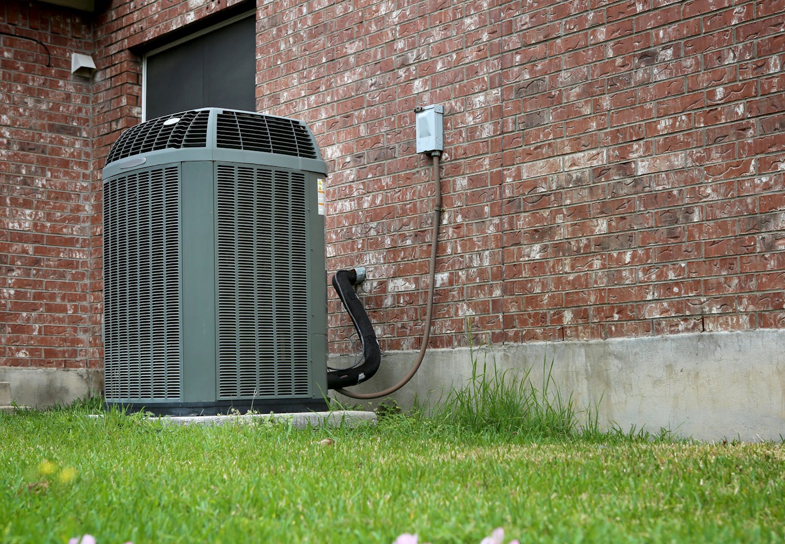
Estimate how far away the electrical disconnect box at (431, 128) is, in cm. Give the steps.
Edges: (429, 105), (431, 151)
Physical span ~ 29.1 cm
Span in the image = sqrt((431 - 429)**2 + (151 - 105)**2) = 46 px
Focal length ~ 890 px
Distance from the camera = focal length * physical span / span in the image = 890 * 29.1 / 46 = 563.0 cm
